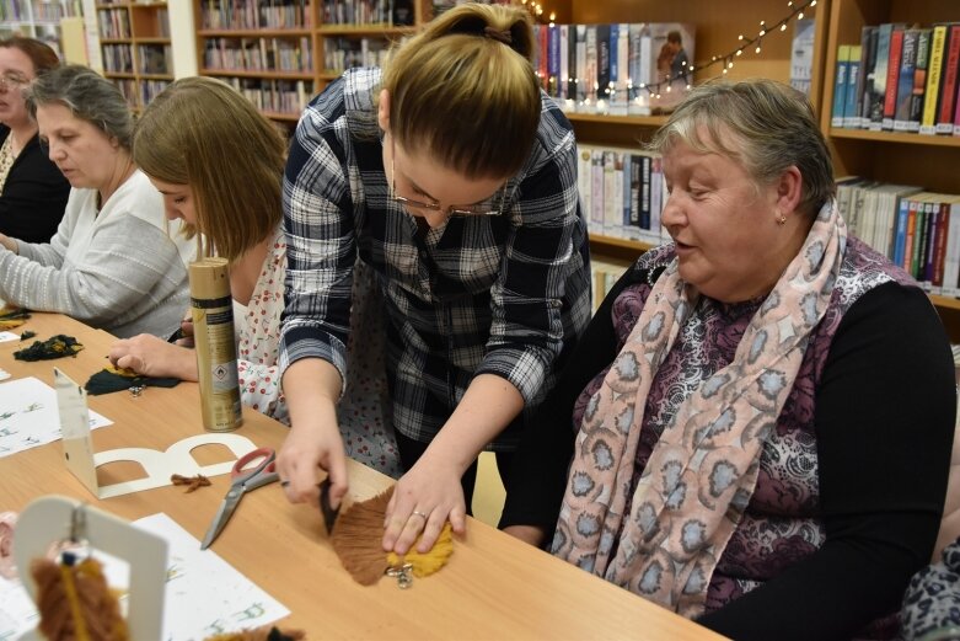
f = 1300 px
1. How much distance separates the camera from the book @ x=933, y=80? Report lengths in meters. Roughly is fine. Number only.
2.6
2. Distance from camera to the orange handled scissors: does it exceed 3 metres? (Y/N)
N
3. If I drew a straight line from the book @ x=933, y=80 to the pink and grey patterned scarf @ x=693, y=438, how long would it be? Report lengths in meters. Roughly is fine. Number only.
1.3
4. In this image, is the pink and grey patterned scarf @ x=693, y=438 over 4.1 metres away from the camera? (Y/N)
N
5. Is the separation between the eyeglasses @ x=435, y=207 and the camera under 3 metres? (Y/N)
Y
